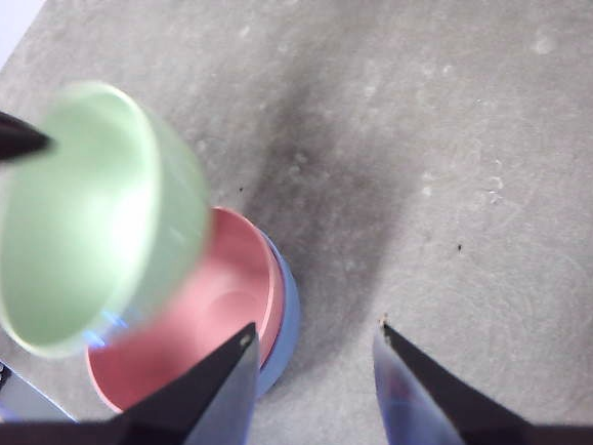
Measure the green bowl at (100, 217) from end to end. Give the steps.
Actual size: about 13.3 cm
Endpoints: (18, 341), (165, 123)
Size in pixels = sqrt((165 - 18)^2 + (341 - 123)^2) = 263 px
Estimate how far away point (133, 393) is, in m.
0.331
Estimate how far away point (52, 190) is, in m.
0.285
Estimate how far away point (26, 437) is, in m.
0.055
